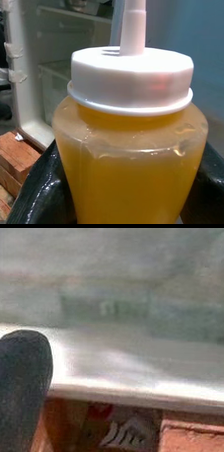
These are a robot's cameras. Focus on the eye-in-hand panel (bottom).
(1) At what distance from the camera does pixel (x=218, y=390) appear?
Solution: Looks like 45 cm.
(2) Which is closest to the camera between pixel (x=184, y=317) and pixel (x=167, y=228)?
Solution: Pixel (x=167, y=228) is closer.
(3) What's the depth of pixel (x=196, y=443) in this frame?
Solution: The depth is 46 cm.
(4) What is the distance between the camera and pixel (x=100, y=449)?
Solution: Its depth is about 67 cm.
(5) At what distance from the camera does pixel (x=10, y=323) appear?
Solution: Its depth is about 53 cm.
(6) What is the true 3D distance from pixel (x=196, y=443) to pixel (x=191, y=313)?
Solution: The distance is about 15 cm.
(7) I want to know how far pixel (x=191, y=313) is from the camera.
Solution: Somewhere near 47 cm.
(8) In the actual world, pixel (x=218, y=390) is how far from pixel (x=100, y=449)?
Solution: The distance is about 28 cm.
